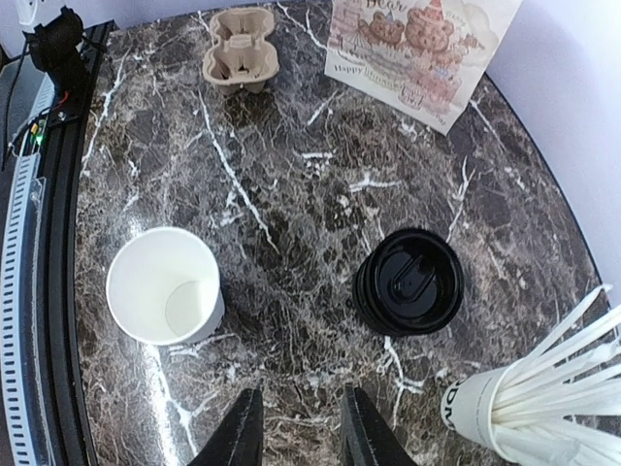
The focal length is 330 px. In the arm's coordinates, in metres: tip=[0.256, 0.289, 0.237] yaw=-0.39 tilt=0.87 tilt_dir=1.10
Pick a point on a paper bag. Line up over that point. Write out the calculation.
Paper bag: at (419, 55)
Spot straight below the gripper: (280, 384)
Offset right in the picture ≈ 0.158 m
Offset up in the picture ≈ 0.360 m
Picture right, in the arm's axes = (cos(yaw), sin(yaw)) = (cos(-0.39), sin(-0.39)) = (0.925, -0.380)
Picture up, in the arm's axes = (-sin(yaw), cos(yaw)) = (0.380, 0.925)
Move = offset right × picture right + offset up × picture up = 0.158 × (0.925, -0.380) + 0.360 × (0.380, 0.925) = (0.283, 0.273) m
Target = tip + move = (0.256, 0.289) + (0.283, 0.273) = (0.539, 0.562) m
Length of the move = √(0.283² + 0.273²) = 0.393 m
Lined up already (within 0.02 m)? 0.393 ≥ 0.02, so no
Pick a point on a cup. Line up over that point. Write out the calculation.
Cup: at (162, 283)
Spot straight below the gripper: (280, 384)
Offset right in the picture ≈ -0.111 m
Offset up in the picture ≈ 0.083 m
Picture right, in the arm's axes = (cos(yaw), sin(yaw)) = (cos(-0.39), sin(-0.39)) = (0.925, -0.380)
Picture up, in the arm's axes = (-sin(yaw), cos(yaw)) = (0.380, 0.925)
Move = offset right × picture right + offset up × picture up = -0.111 × (0.925, -0.380) + 0.083 × (0.380, 0.925) = (-0.071, 0.119) m
Target = tip + move = (0.256, 0.289) + (-0.071, 0.119) = (0.185, 0.408) m
Length of the move = √((-0.071)² + 0.119²) = 0.139 m
Lined up already (within 0.02 m)? 0.139 ≥ 0.02, so no
